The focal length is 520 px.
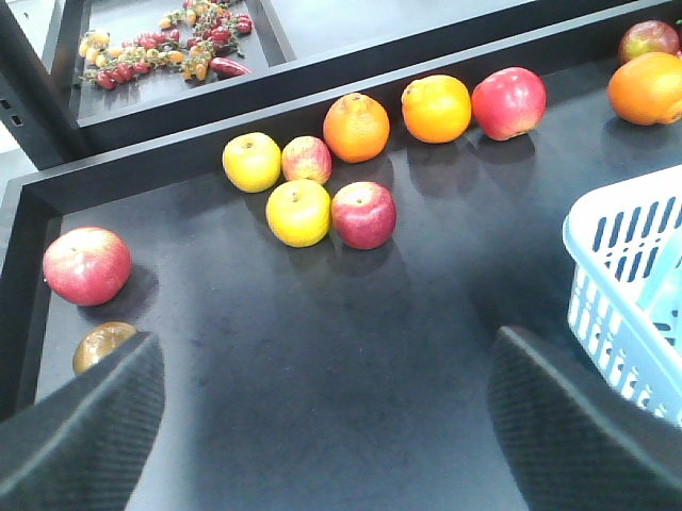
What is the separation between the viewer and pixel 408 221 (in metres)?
0.667

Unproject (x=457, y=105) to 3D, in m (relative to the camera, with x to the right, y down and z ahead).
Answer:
(0.172, -0.168, 0.703)

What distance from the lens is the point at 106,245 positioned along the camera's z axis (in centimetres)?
61.6

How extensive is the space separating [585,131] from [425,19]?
42.4 cm

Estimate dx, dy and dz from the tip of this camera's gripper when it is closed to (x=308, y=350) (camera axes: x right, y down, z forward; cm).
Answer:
(-2.1, 9.5, 44.1)

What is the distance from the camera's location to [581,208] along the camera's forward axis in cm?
44.0

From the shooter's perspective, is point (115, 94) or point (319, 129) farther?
point (115, 94)

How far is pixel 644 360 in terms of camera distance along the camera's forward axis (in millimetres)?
390

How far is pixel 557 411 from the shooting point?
91 mm

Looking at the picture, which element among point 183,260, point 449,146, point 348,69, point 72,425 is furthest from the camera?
point 348,69

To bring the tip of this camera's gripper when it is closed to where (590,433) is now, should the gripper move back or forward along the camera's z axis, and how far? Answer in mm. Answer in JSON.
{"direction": "back", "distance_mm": 40}

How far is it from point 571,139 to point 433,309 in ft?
1.106

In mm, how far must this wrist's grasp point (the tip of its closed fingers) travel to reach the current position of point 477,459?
403

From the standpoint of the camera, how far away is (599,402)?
8.6 cm

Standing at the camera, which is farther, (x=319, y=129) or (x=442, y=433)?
(x=319, y=129)

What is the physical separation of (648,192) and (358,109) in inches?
14.45

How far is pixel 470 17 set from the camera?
0.857 metres

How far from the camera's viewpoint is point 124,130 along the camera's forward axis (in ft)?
2.713

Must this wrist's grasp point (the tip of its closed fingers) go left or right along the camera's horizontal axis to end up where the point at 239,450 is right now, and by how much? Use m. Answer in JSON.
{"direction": "left", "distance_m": 0.083}

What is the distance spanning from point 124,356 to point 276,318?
0.501m

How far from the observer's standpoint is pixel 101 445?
8.8 cm

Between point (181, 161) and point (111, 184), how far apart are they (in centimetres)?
10.6

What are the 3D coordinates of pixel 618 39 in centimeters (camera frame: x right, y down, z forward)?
(44.9, -29.9, 82.4)

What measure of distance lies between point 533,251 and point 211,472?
16.21 inches

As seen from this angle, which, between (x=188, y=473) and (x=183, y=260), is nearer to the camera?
(x=188, y=473)

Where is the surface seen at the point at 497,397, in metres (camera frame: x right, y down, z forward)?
(0.037, 0.036, 0.117)

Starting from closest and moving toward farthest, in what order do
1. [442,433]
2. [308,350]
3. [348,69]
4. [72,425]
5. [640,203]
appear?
[72,425]
[640,203]
[442,433]
[308,350]
[348,69]
